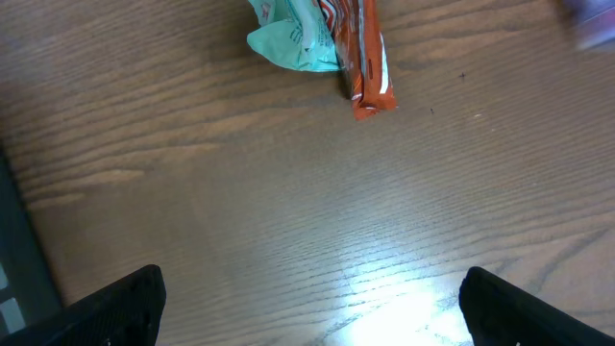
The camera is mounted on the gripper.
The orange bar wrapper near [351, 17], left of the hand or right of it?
right
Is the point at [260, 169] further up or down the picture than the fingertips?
up
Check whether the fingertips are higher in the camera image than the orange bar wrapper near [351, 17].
no
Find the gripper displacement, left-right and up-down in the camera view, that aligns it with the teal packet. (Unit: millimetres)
left 12 millimetres, up 60 millimetres
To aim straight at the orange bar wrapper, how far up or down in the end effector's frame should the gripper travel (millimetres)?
up 75 millimetres
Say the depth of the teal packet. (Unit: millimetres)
224 millimetres
